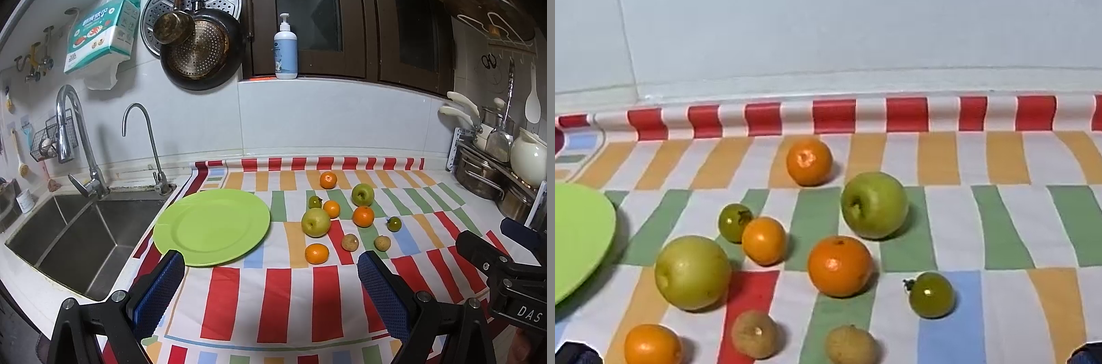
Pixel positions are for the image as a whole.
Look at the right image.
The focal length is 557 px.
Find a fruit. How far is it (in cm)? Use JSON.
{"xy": [692, 273], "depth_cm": 33.8}
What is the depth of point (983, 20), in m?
0.532
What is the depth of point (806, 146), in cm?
48.1
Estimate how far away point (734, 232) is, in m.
0.414
